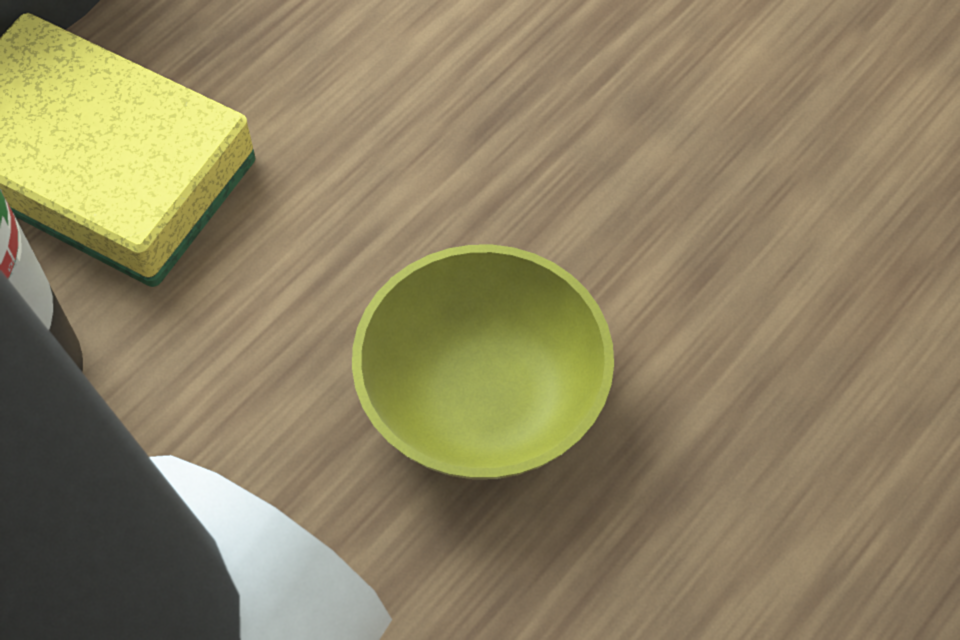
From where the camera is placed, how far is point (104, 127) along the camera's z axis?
51.8cm

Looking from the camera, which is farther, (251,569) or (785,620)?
(785,620)

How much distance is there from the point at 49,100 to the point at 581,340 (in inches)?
8.22

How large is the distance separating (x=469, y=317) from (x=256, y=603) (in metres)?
0.223

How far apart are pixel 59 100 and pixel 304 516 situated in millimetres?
176

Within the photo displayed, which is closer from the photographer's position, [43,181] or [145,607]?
[145,607]

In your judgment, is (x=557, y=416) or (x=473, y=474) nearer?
(x=473, y=474)

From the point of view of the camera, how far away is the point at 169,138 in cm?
51.6

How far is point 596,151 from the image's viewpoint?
544 millimetres

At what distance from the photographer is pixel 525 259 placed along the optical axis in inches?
19.31

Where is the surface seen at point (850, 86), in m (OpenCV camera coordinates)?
(0.141, -0.089, 0.558)

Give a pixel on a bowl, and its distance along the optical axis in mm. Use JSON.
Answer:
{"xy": [482, 361], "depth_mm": 498}

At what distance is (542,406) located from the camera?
489 mm

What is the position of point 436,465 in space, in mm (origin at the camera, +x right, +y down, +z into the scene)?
(-13, 45, 455)

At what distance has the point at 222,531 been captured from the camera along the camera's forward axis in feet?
0.967

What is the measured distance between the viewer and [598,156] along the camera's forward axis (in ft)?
1.781

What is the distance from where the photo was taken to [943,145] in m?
0.544

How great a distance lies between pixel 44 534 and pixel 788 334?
1.080 feet
